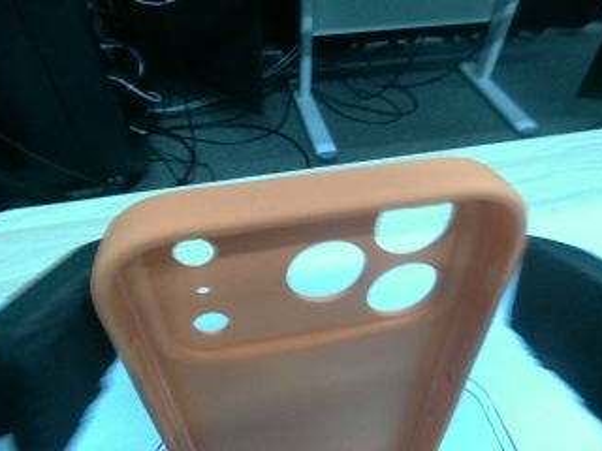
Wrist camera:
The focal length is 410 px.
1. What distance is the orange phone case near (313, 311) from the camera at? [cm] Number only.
8.9
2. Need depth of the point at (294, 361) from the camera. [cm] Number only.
9.7
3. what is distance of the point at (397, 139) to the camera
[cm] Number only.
146.4
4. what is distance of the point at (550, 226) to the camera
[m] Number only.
0.268
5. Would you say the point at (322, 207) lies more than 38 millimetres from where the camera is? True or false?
true
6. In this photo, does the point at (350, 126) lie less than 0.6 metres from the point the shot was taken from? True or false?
false
